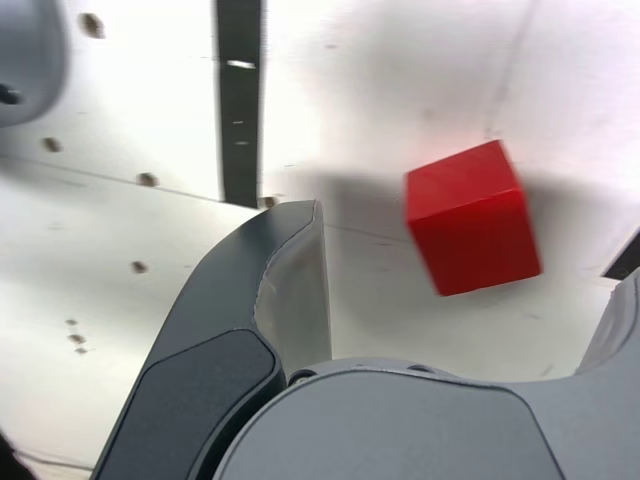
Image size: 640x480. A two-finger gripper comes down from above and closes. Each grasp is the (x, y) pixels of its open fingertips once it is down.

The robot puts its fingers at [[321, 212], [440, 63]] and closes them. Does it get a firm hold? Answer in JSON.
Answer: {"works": false, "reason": "misses"}

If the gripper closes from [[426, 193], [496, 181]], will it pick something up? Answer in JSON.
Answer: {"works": false, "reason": "too_narrow"}

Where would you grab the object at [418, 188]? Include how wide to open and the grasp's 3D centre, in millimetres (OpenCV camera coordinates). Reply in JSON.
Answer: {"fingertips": [[396, 228], [547, 183]], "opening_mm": 63, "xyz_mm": [64, -14, 166]}

